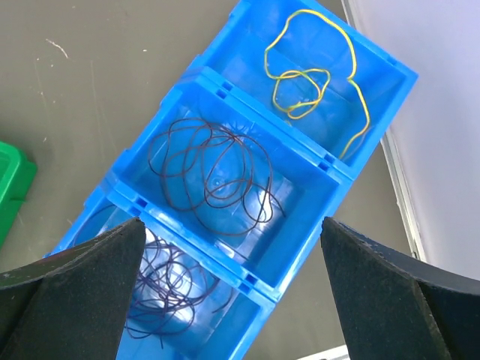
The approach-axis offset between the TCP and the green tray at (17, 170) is 5.8 inches.
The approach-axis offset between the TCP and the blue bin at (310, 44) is 12.1 inches.
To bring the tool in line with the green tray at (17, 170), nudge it left.
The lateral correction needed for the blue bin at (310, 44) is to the right.
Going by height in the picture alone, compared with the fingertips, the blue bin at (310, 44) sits higher.
